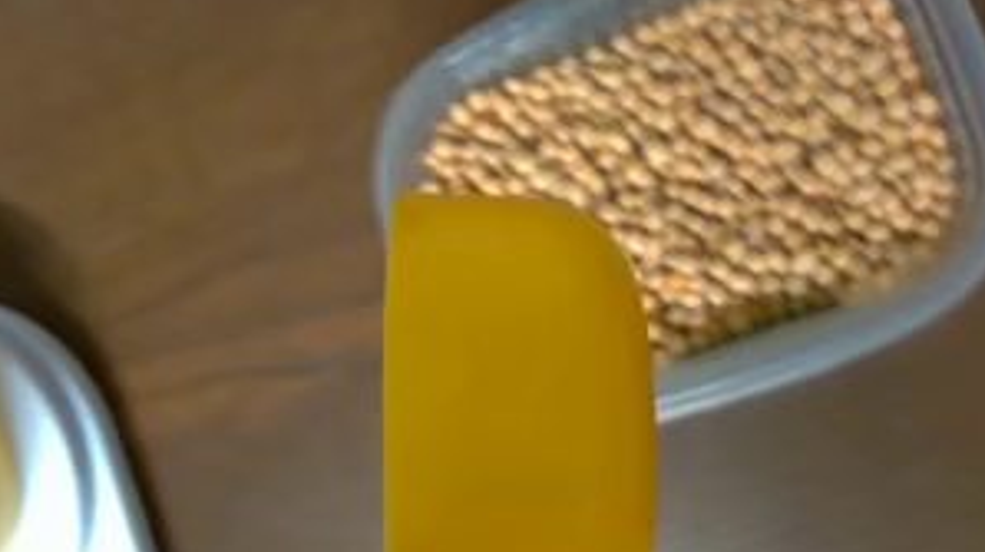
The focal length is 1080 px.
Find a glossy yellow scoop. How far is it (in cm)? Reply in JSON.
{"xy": [520, 371], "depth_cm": 10.9}
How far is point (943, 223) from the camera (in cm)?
28.1
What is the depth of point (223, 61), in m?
0.401
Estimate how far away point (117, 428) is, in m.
0.427
